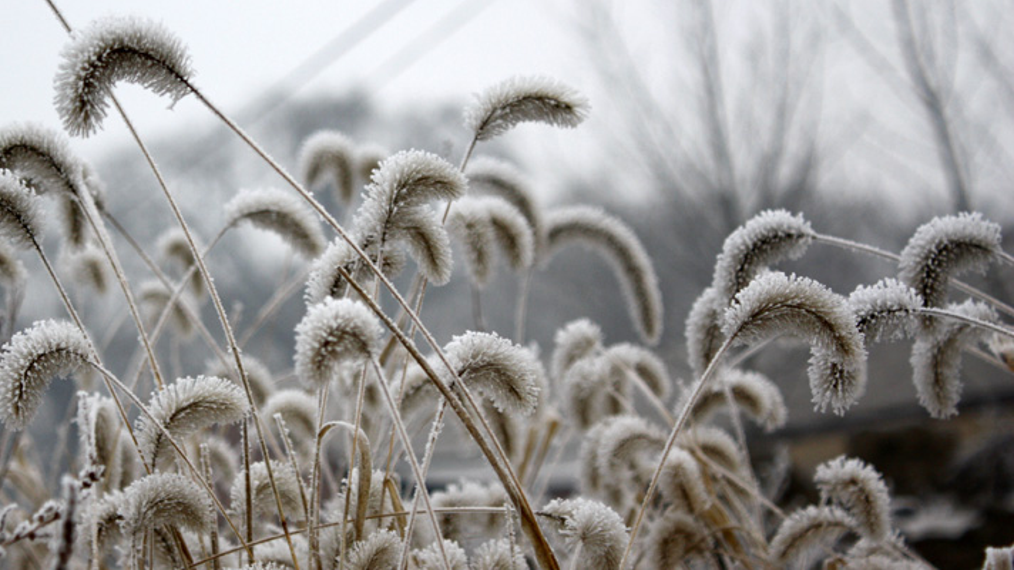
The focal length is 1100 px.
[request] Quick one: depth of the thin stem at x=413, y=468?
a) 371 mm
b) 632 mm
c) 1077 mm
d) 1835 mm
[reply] a
